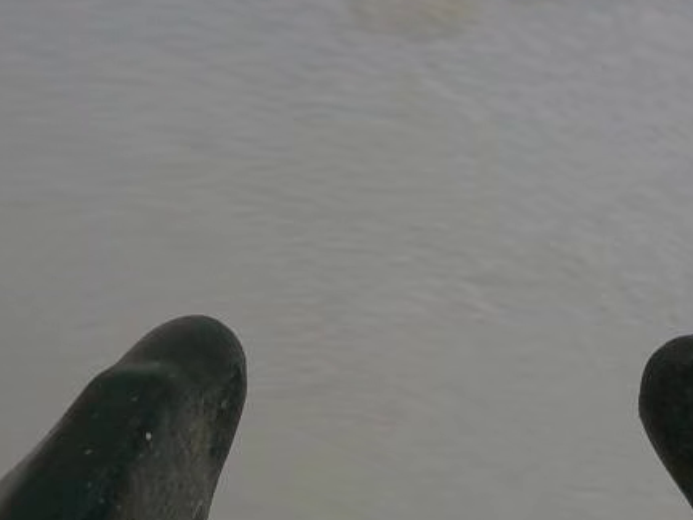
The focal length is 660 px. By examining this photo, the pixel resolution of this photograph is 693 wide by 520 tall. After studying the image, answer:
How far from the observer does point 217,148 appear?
0.220 metres

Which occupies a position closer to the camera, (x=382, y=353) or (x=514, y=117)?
(x=514, y=117)

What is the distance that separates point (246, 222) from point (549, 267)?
0.365 feet

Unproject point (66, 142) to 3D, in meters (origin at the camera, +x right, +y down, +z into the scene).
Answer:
(-0.090, -0.038, 0.222)

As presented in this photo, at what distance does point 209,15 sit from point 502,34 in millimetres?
87

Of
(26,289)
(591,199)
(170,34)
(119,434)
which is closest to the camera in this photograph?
(119,434)

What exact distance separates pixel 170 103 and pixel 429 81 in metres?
0.081

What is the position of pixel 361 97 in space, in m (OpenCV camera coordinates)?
(0.005, -0.051, 0.209)

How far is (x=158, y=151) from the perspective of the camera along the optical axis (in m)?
0.222

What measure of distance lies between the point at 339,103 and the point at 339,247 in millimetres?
53

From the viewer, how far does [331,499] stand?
0.310 meters

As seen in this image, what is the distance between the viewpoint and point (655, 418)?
0.096 metres

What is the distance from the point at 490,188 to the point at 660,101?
6.0cm

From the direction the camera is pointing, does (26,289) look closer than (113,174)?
No

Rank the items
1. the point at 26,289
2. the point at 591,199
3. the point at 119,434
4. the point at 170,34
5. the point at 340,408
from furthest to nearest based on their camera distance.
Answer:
the point at 340,408 → the point at 26,289 → the point at 591,199 → the point at 170,34 → the point at 119,434

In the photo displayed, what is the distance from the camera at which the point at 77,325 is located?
26.1cm

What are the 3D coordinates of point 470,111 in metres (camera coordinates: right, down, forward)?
(0.040, -0.047, 0.209)

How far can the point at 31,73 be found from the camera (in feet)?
0.691

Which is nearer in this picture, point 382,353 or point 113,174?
point 113,174

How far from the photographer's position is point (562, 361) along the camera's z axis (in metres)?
0.260

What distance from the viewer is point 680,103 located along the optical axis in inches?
8.00

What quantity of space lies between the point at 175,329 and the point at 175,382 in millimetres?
20

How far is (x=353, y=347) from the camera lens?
26.1 centimetres
